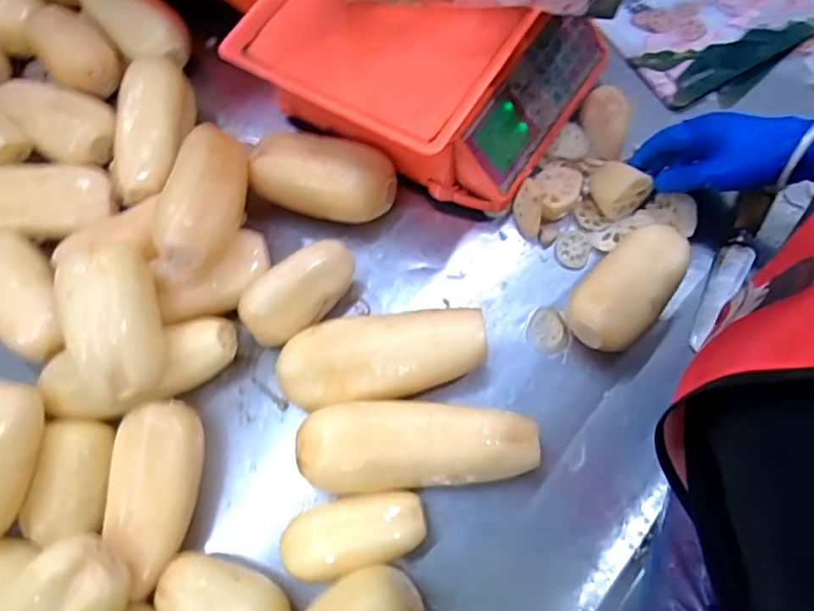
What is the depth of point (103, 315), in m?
0.467
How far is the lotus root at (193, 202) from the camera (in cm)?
53.1
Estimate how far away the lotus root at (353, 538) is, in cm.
48.6
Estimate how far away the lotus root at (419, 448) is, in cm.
48.9
